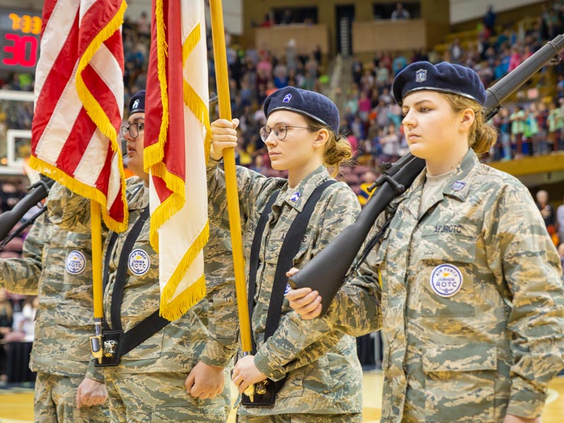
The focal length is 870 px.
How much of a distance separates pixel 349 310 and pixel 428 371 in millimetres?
398

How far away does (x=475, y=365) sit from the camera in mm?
2492

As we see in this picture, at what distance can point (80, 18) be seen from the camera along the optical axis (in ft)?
13.9

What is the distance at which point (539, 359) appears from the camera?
93.3 inches

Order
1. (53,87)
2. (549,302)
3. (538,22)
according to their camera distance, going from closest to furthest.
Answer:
(549,302), (53,87), (538,22)

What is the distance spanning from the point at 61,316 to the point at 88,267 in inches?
12.3

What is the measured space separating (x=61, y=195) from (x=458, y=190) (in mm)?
2293

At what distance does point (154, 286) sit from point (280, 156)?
89 centimetres

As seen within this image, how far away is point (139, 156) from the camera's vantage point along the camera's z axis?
422cm

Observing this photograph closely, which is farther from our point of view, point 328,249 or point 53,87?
point 53,87

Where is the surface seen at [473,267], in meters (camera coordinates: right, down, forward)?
(0.57, 0.17, 2.59)

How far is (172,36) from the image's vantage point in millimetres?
3538

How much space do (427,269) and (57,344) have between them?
8.35 feet

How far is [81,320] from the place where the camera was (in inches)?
179

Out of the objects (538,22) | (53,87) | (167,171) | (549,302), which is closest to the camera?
(549,302)

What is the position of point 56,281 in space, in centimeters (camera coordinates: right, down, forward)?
(-121, 38, 464)

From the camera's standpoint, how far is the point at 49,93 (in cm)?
429

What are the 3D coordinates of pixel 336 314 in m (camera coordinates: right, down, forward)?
(0.18, 0.34, 2.83)

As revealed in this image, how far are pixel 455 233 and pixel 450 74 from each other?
1.66ft

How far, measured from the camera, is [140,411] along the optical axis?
147 inches

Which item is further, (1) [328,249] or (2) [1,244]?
(2) [1,244]

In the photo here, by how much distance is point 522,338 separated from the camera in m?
2.44

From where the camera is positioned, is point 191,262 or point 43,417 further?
point 43,417
